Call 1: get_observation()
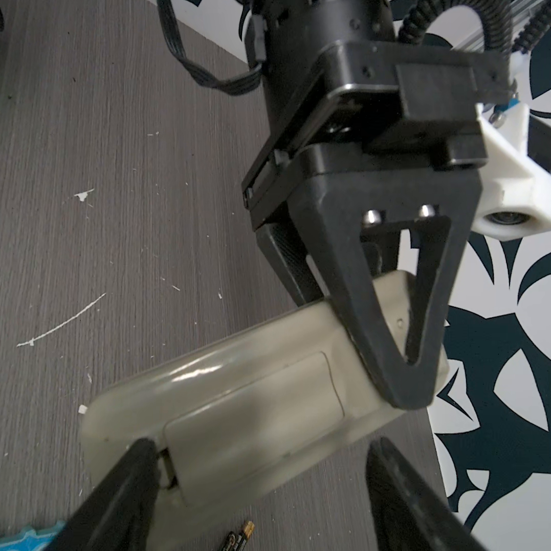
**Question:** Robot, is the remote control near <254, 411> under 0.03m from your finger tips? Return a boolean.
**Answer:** true

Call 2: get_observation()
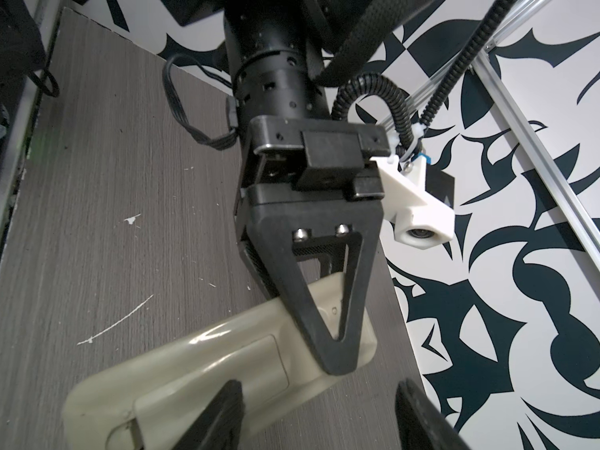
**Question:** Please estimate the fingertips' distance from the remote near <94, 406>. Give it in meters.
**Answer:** 0.080m

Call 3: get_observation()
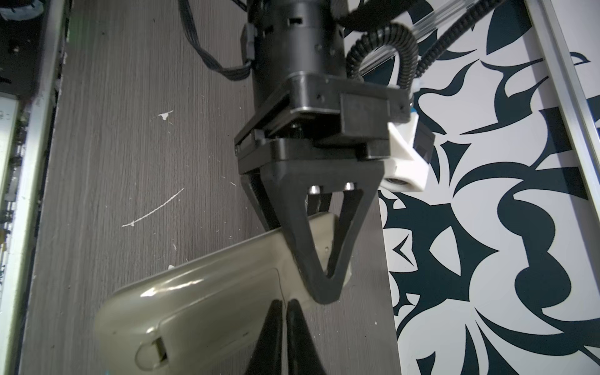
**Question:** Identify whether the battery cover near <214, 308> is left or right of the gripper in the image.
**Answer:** left

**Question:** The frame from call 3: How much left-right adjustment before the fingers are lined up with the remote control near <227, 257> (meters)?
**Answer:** left by 0.027m

